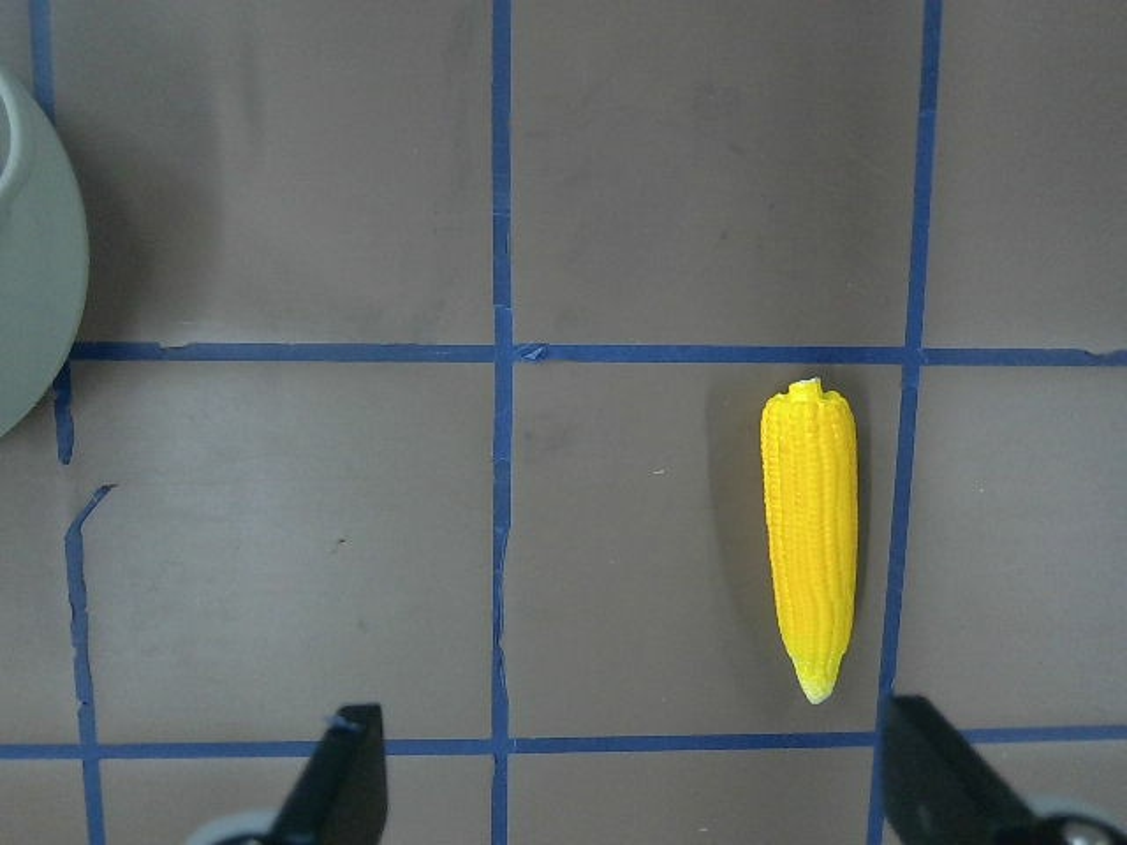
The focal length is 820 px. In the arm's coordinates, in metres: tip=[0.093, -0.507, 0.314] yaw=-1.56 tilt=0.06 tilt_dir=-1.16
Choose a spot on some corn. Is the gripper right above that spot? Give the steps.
Corn: at (807, 432)
Spot straight below the gripper: (562, 483)
Error right in the image ~ 0.128 m
Error up in the image ~ 0.029 m
Image right, in the arm's axes = (cos(yaw), sin(yaw)) = (cos(-1.56), sin(-1.56)) = (0.011, -1.000)
Image up, in the arm's axes = (-sin(yaw), cos(yaw)) = (1.000, 0.011)
Move = error right * image right + error up * image up = 0.128 * (0.011, -1.000) + 0.029 * (1.000, 0.011) = (0.030, -0.128) m
Goal = tip + move = (0.093, -0.507) + (0.030, -0.128) = (0.123, -0.635) m
Length of the move = sqrt(0.030**2 + (-0.128)**2) = 0.131 m
Lined up (within 0.02 m)? 0.131 >= 0.02, so no
